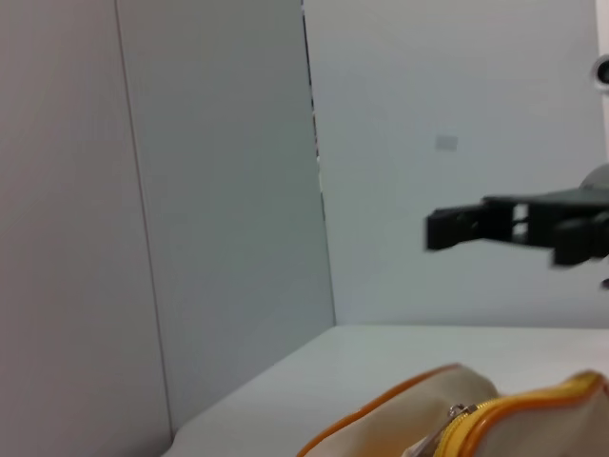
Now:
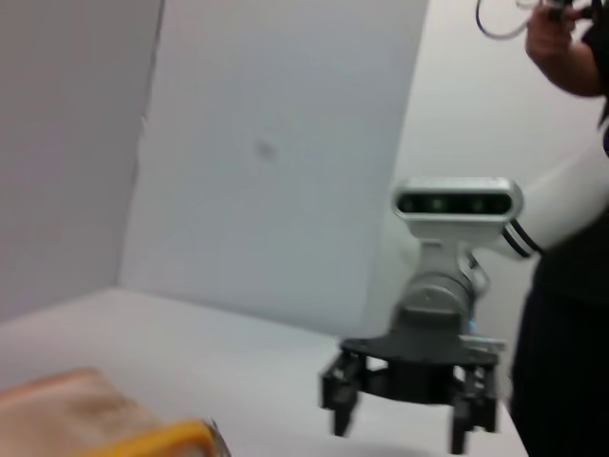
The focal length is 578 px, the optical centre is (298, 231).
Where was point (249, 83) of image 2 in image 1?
[412, 83]
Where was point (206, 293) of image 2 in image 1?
[427, 310]
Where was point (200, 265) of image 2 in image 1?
[412, 282]
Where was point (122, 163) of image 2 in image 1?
[310, 202]
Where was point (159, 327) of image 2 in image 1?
[390, 354]
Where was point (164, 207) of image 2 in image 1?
[360, 233]
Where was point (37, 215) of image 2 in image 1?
[250, 271]
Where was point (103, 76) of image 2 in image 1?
[273, 126]
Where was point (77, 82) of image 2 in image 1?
[252, 138]
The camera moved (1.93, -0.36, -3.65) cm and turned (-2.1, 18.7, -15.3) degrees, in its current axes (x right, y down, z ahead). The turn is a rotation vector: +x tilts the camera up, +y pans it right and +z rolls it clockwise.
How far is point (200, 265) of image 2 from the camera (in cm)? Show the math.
Match in image 1: (412, 282)
Lens distortion: small
Corrected for the turn = (412, 282) rotated by (2.1, -18.7, 15.3) degrees = (209, 263)
Parallax in x = 209 - 200 = 9 px, too small to triangulate
Depth by eye: about 93.7 cm
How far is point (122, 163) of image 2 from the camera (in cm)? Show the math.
Match in image 1: (310, 202)
Lens distortion: small
Corrected for the turn = (310, 202) rotated by (2.1, -18.7, 15.3) degrees = (129, 157)
Parallax in x = 129 - 122 = 7 px, too small to triangulate
Depth by eye: about 89.0 cm
